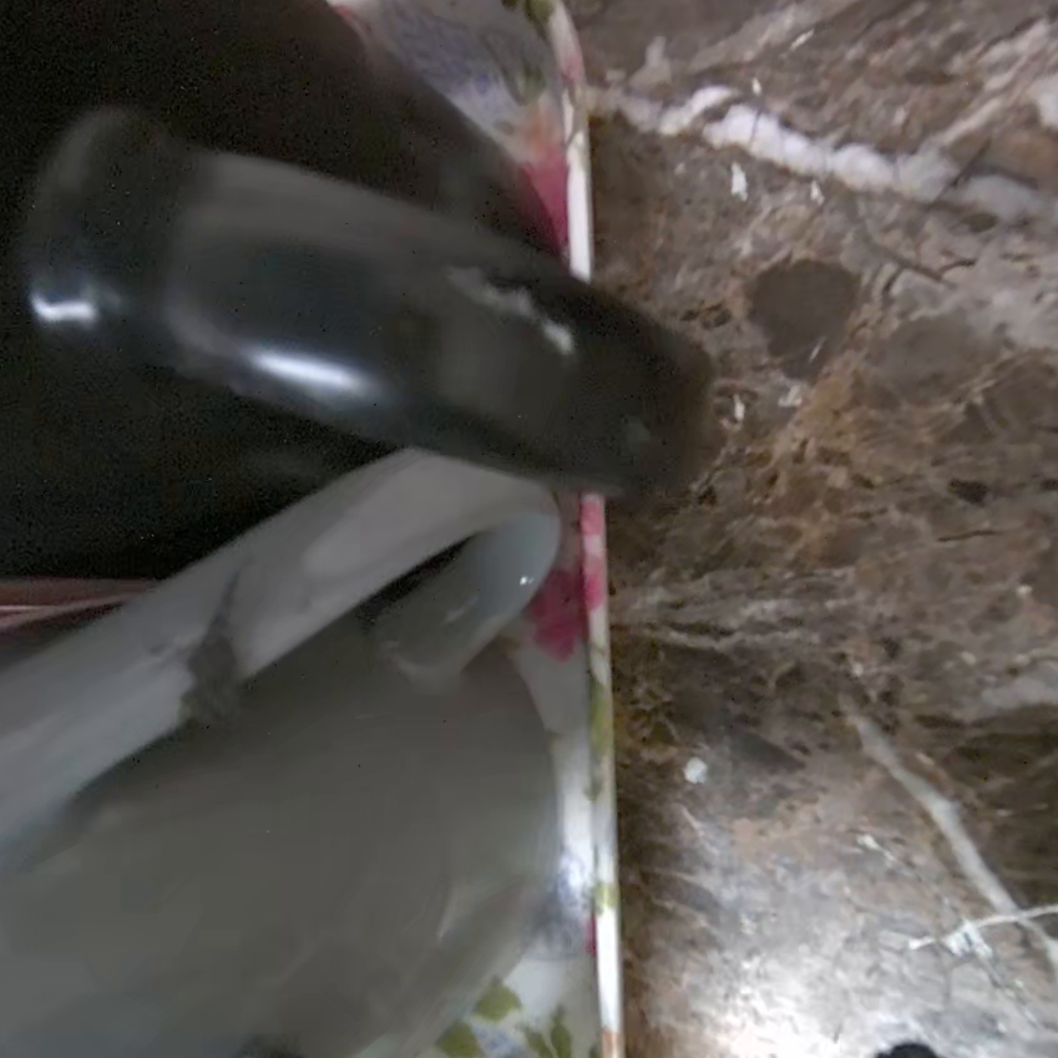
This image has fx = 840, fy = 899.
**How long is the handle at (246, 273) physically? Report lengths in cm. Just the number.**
5.7

